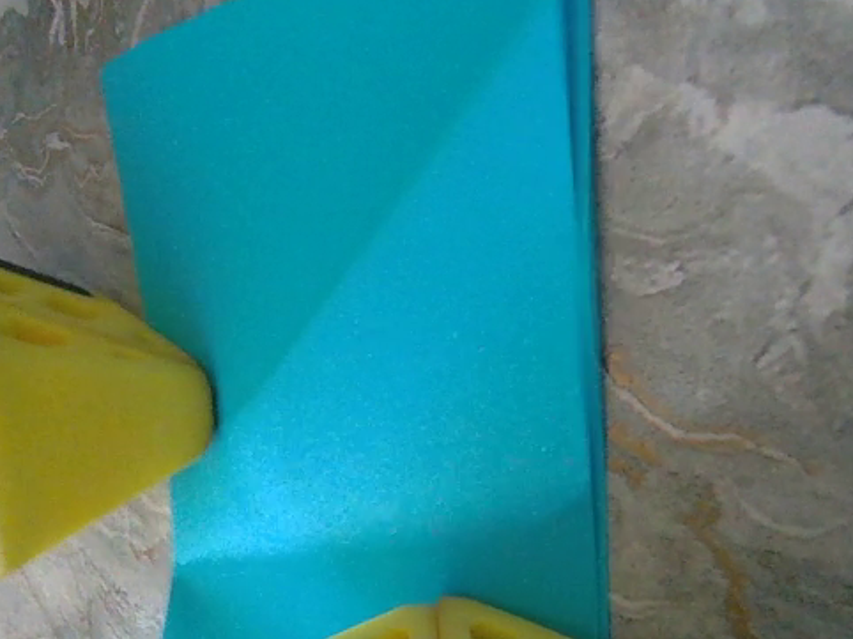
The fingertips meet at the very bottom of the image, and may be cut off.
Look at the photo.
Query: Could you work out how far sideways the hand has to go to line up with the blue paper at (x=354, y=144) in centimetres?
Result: Estimate: 1.1 centimeters to the left.
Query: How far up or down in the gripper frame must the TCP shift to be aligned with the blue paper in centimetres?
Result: Go 6.1 centimeters up.
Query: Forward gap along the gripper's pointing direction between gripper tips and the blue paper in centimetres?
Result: 2.1 centimeters.
